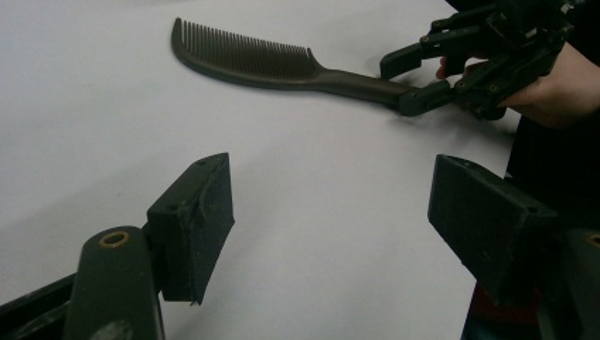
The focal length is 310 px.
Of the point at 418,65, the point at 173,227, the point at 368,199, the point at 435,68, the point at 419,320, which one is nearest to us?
the point at 173,227

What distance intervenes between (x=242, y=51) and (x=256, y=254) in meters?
0.148

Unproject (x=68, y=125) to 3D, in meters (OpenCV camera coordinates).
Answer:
(-0.113, -0.022, 0.148)

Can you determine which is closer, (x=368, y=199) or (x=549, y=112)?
(x=368, y=199)

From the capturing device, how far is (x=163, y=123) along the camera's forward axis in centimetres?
17.1

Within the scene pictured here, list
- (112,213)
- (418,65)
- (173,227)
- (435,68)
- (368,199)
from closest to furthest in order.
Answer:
1. (173,227)
2. (112,213)
3. (368,199)
4. (418,65)
5. (435,68)

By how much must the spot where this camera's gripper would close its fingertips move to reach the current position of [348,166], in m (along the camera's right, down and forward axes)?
(0.025, -0.005, 0.106)

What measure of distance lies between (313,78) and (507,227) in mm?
188

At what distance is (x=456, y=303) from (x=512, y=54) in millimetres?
194

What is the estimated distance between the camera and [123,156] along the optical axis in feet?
0.498

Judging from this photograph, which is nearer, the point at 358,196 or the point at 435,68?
the point at 358,196

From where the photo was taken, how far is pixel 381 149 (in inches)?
9.57

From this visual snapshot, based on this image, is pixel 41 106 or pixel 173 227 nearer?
pixel 173 227

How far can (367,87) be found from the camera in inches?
9.94

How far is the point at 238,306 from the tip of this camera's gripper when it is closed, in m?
0.077

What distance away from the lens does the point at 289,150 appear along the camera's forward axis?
0.200 meters

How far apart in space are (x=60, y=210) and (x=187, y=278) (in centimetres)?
9.5

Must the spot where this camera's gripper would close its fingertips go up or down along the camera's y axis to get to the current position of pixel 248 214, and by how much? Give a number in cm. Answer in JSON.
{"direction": "down", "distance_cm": 2.2}

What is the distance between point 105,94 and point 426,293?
0.221 metres

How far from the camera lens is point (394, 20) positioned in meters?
0.379

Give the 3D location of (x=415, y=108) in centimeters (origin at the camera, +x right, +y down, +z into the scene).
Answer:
(9.6, -5.2, 25.7)

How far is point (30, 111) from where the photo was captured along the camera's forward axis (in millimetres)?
144

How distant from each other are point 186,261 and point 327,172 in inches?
5.70

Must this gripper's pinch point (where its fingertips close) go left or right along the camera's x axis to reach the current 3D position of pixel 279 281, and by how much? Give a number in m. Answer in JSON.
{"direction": "left", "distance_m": 0.020}

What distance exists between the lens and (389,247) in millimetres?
197

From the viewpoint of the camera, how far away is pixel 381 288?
17.9cm

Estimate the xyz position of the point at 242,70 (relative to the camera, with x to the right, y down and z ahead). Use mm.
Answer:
(-40, -69, 211)
